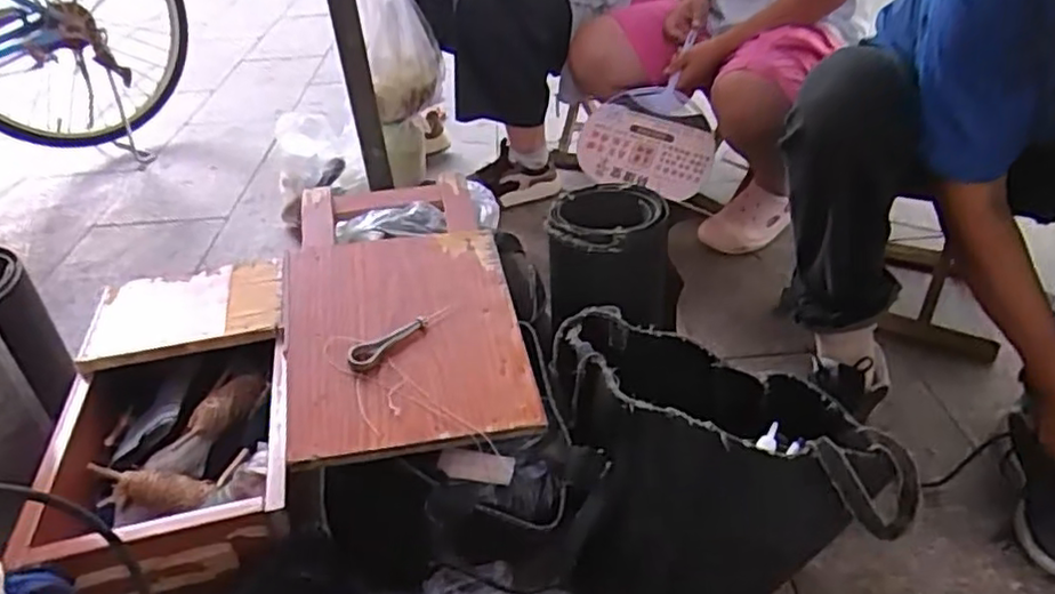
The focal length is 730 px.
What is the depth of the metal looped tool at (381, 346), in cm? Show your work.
Edge pixels: (347, 361), (426, 327)
Actual size across the view ≈ 8.2 cm
Apparent size = sqrt((426 - 347)^2 + (361 - 327)^2) = 86 px
Distance from the camera = focal length * actual size / apparent size = 730 * 8.2 / 86 = 69.6 cm
